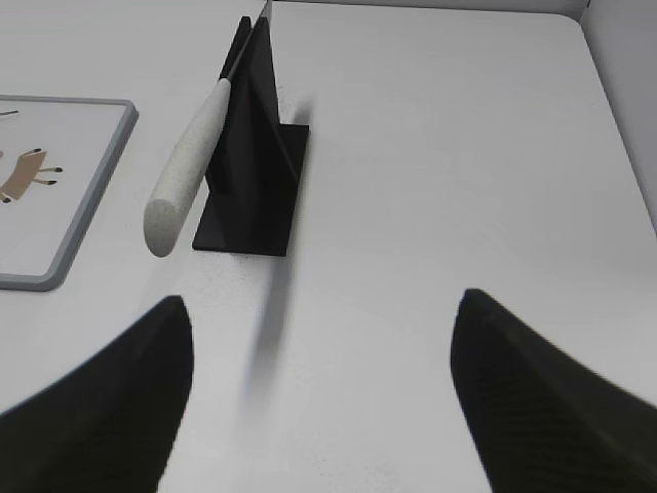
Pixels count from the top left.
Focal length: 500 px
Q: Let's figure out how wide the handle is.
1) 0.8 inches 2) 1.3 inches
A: 1)
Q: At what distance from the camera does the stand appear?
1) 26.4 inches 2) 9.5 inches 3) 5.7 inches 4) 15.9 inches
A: 4)
